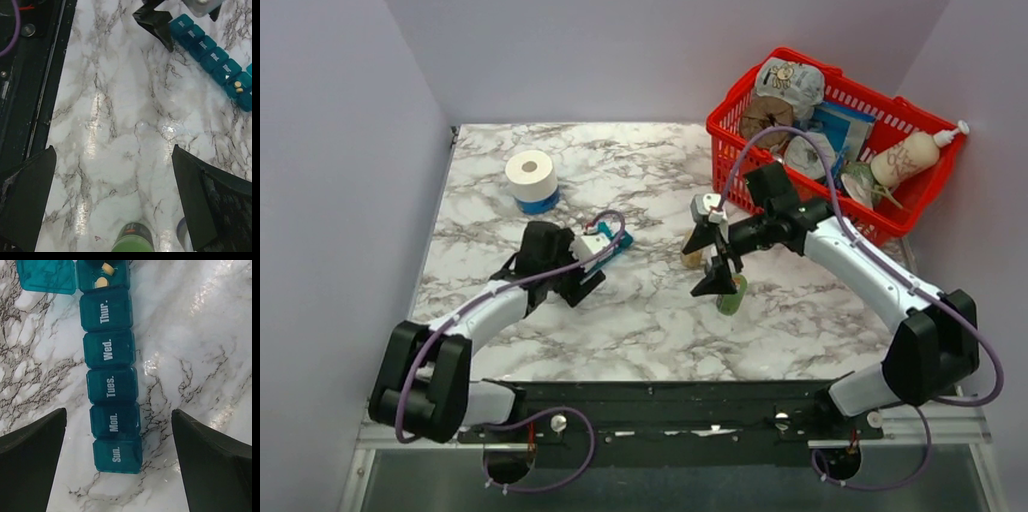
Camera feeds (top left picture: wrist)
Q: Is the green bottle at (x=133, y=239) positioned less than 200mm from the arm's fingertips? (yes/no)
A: yes
